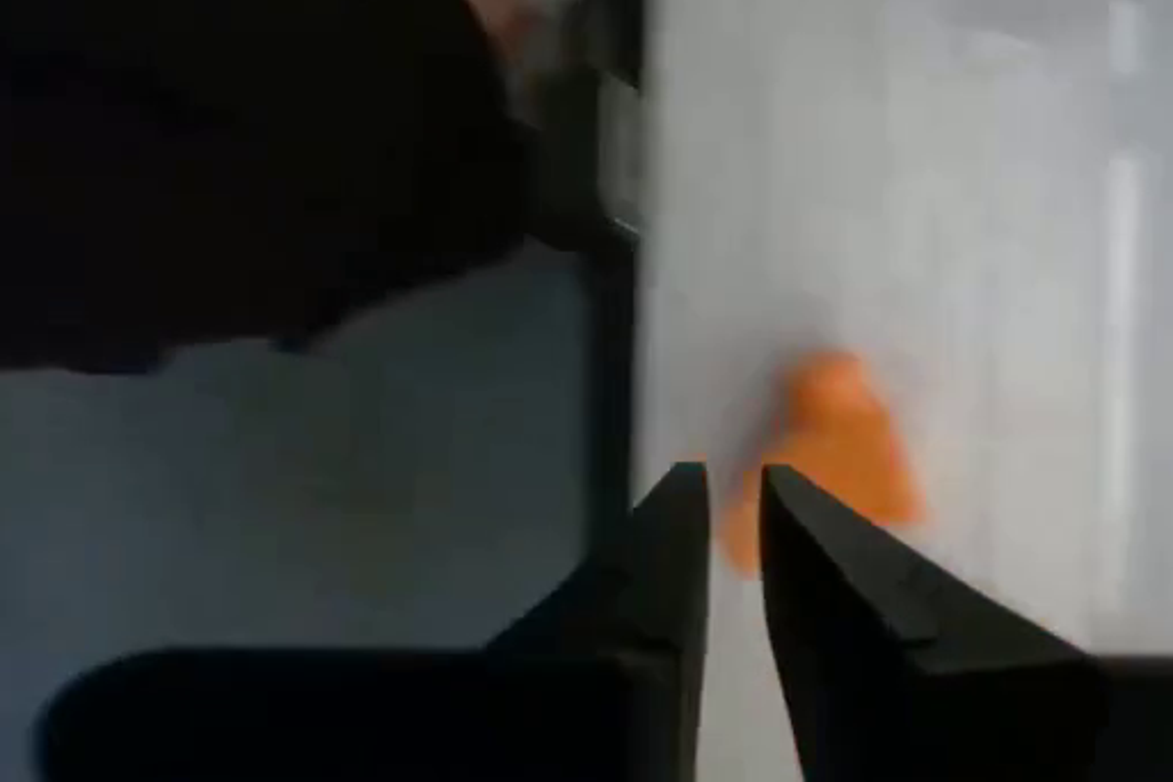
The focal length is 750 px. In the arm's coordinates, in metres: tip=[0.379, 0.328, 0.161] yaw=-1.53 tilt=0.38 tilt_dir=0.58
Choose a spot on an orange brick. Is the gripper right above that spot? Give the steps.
Orange brick: pixel (838, 453)
Where the gripper would land: (785, 410)
Gap right in the image ≈ 0.018 m
Gap up in the image ≈ -0.012 m
Image right, in the arm's axes = (cos(yaw), sin(yaw)) = (cos(-1.53), sin(-1.53)) = (0.041, -0.999)
Image up, in the arm's axes = (-sin(yaw), cos(yaw)) = (0.999, 0.041)
Move = gap right × image right + gap up × image up = 0.018 × (0.041, -0.999) + (-0.012) × (0.999, 0.041) = (-0.011, -0.018) m
Target = tip + move = (0.379, 0.328) + (-0.011, -0.018) = (0.368, 0.310) m
Length of the move = √((-0.011)² + (-0.018)²) = 0.021 m
Lined up (within 0.02 m)? 0.021 ≥ 0.02, so no
